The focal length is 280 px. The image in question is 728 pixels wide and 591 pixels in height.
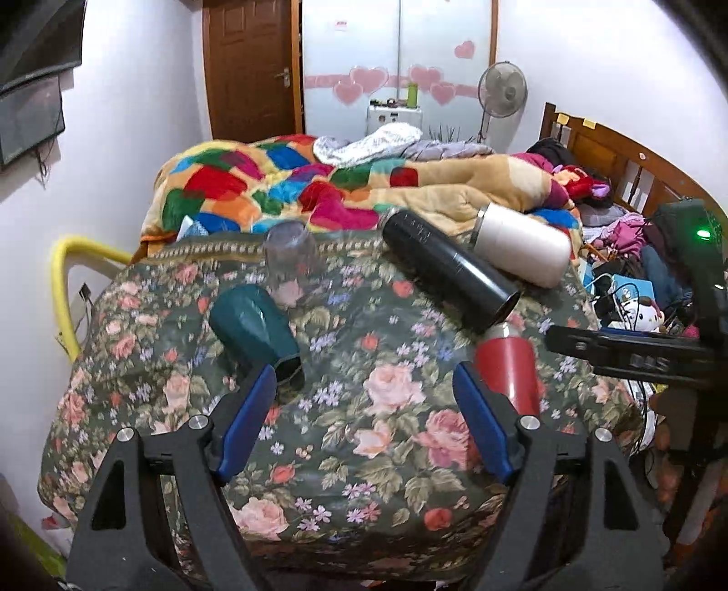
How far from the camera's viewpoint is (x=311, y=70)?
4.877 feet

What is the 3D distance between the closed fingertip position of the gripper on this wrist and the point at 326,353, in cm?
15.4

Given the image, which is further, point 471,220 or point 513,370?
point 471,220

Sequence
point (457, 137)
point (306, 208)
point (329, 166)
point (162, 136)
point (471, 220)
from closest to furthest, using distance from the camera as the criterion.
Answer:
1. point (471, 220)
2. point (306, 208)
3. point (329, 166)
4. point (162, 136)
5. point (457, 137)

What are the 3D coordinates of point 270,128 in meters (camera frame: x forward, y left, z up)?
(2.202, 0.883, 1.549)

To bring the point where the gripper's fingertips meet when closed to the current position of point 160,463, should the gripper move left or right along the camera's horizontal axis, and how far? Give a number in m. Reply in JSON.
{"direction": "left", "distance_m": 0.061}

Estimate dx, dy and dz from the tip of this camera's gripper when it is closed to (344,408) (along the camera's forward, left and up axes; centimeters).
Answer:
(10.6, 1.8, -6.9)

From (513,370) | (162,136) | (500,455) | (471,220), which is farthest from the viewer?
(162,136)

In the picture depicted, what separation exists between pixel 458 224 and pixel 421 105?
67.07 inches

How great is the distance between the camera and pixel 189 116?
172.9 cm

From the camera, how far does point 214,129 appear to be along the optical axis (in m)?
2.078

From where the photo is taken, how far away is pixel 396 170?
75.4 centimetres

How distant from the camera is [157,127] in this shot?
1284mm

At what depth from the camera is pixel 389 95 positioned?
1.689 metres

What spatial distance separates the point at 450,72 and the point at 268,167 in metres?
1.772

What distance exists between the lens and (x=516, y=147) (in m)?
1.623

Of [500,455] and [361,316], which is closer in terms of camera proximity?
[500,455]

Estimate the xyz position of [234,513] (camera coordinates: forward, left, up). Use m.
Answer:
(0.158, 0.108, -0.183)

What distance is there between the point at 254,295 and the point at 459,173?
66.5cm

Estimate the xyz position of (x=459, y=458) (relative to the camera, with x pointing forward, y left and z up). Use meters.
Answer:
(0.199, -0.081, -0.141)

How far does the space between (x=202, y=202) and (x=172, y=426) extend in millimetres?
519

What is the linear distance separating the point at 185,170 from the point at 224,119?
2.085 m

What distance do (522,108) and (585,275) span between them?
151.1cm

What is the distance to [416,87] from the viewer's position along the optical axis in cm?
142.9

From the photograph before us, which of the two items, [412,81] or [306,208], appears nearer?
[306,208]

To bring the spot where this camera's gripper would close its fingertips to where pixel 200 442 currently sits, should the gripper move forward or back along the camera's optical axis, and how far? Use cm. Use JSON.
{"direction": "back", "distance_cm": 6.7}

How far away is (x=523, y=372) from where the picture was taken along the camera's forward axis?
0.196 metres
